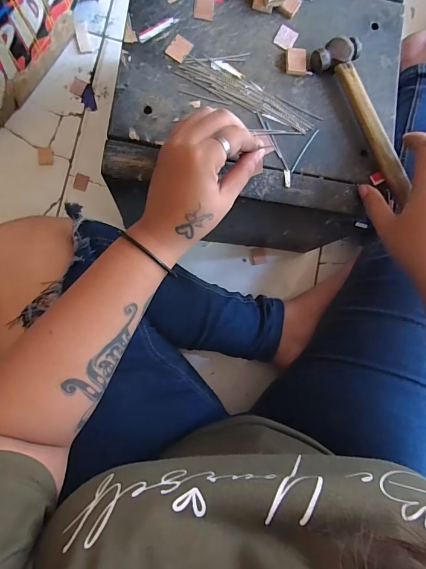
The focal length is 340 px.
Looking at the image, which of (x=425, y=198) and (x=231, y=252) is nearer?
(x=425, y=198)

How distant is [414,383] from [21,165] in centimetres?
58.5

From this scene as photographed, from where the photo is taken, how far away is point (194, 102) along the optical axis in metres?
0.326

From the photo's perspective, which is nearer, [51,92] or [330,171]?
[330,171]

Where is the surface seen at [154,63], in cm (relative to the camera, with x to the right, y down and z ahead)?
(-5.5, -20.8, 32.4)

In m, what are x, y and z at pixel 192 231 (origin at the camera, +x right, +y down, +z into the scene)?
(-0.016, -0.042, 0.277)

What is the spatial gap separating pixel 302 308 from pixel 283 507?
1.066 feet

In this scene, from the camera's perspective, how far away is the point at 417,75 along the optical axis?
1.760 feet

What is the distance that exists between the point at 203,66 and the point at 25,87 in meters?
0.311

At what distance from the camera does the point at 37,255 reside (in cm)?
34.2

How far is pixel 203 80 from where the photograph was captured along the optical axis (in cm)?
32.8

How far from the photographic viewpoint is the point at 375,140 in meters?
0.333

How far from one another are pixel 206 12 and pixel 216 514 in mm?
415

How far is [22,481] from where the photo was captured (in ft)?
0.696

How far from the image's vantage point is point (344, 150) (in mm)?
342

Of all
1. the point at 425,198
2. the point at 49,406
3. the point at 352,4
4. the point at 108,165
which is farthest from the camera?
the point at 352,4

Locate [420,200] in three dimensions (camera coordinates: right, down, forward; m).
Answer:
(0.168, -0.068, 0.279)

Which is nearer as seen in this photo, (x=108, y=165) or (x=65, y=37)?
(x=108, y=165)

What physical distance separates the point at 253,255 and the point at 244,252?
0.015 m

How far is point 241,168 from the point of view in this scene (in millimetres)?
285

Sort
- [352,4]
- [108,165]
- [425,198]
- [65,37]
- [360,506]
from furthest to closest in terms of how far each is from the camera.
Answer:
1. [65,37]
2. [352,4]
3. [108,165]
4. [425,198]
5. [360,506]

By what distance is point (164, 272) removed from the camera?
0.954 feet

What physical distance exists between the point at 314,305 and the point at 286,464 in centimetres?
29.7
